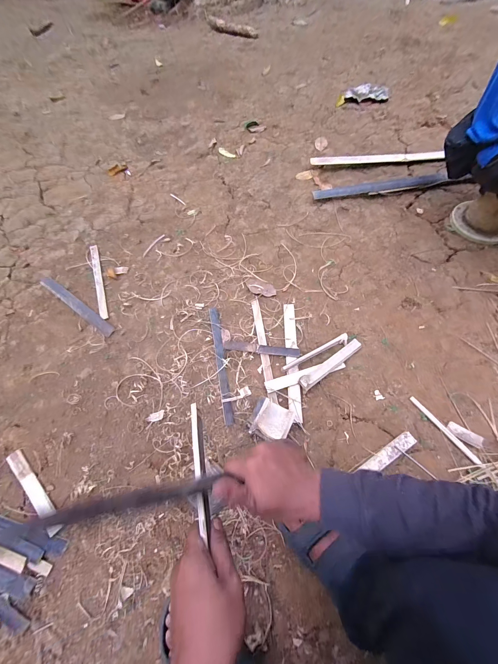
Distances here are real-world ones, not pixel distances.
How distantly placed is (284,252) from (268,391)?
499 mm

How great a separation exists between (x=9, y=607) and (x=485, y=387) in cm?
110.6

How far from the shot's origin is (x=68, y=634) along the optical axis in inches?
18.87

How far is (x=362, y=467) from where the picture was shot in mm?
591

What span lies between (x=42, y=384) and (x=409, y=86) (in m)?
2.23

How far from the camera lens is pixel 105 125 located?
60.08 inches

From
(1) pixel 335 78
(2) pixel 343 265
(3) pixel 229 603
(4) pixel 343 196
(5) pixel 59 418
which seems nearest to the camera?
(3) pixel 229 603

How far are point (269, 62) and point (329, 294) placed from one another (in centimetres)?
195.1

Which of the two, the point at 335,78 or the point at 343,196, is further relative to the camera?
the point at 335,78

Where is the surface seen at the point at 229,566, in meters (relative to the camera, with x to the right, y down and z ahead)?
(-0.019, 0.229, 0.264)

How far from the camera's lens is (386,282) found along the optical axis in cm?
86.0

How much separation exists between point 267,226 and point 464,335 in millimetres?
709

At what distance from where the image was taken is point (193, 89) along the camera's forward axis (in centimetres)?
167.3

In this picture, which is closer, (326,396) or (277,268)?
(326,396)

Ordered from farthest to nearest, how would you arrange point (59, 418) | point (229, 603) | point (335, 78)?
1. point (335, 78)
2. point (59, 418)
3. point (229, 603)

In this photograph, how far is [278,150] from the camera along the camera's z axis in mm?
1286

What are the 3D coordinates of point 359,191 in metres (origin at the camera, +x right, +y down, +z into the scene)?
(0.420, -0.536, 1.028)

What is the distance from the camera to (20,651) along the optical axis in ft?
1.54

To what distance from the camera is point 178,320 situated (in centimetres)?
81.4

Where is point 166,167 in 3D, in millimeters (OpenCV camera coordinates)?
(-400, -794, 1304)

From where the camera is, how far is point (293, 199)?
3.524 ft

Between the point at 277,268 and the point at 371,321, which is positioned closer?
the point at 371,321

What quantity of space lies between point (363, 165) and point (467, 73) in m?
1.05
